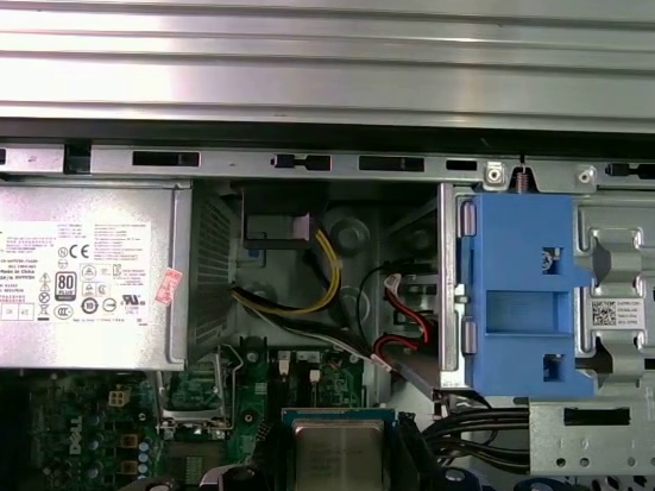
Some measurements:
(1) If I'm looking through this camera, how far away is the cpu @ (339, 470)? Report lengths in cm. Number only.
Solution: 14.8
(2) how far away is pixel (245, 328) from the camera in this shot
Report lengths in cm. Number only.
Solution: 34.4
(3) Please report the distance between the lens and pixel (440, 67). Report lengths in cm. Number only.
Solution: 17.8
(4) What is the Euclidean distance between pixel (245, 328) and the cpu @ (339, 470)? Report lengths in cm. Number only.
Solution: 20.7
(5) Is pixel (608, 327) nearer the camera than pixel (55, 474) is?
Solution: Yes.
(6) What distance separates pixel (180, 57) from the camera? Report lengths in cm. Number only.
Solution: 17.3
